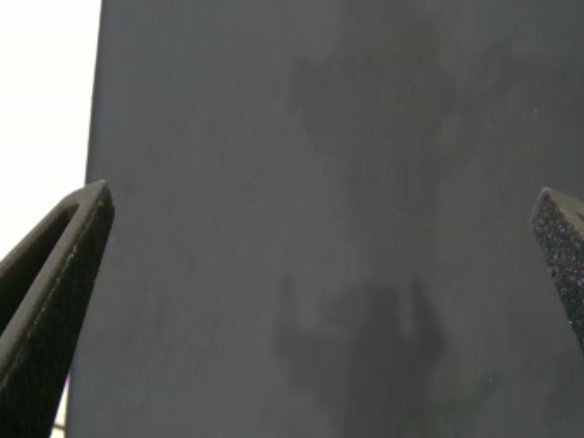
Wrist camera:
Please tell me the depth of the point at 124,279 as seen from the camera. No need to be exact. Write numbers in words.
Forty-nine centimetres.

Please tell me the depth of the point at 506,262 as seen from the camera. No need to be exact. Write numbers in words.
Forty-four centimetres.

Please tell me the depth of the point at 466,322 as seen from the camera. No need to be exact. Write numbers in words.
Forty-four centimetres.

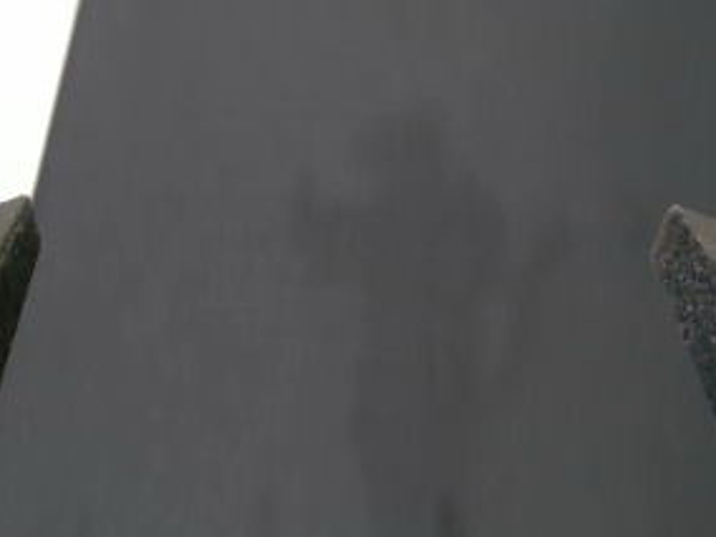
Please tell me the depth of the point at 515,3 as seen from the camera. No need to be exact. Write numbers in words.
Fifty-nine centimetres.

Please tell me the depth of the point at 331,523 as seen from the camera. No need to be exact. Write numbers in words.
Forty-nine centimetres.

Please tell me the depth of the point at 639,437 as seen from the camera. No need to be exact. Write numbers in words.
Fifty centimetres.

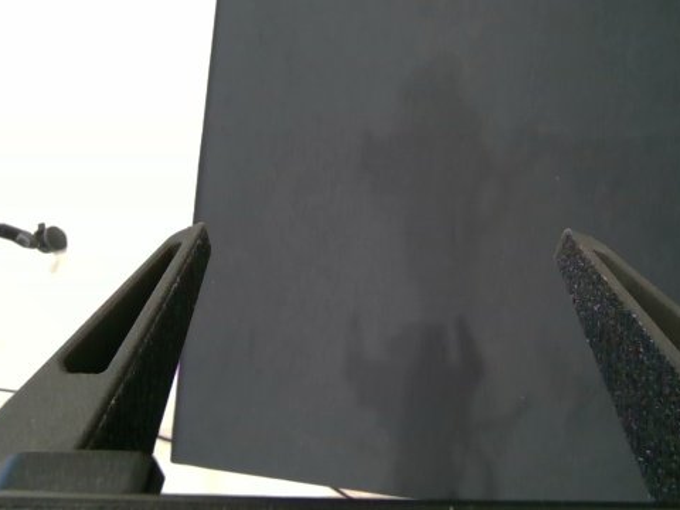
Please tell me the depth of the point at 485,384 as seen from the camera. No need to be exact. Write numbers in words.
Forty-four centimetres.

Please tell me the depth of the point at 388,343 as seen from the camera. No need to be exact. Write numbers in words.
Forty-six centimetres.

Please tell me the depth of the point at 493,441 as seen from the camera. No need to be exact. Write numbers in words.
Forty-four centimetres.

